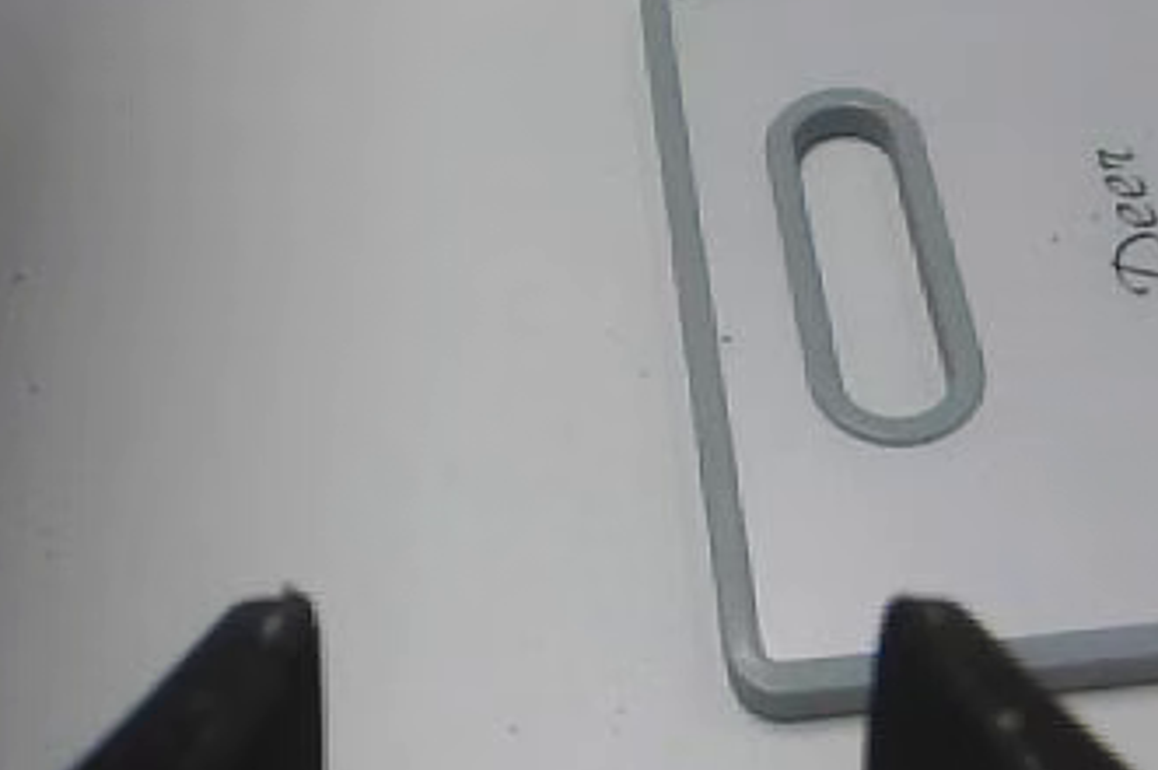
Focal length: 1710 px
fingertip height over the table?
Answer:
8.6 in.
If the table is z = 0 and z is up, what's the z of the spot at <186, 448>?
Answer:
0.0 in.
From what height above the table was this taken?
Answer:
13.0 in.
